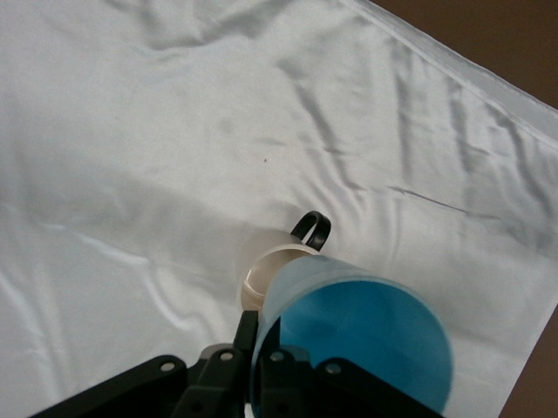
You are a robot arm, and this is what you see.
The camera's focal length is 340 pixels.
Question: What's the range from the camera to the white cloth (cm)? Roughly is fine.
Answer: 35cm.

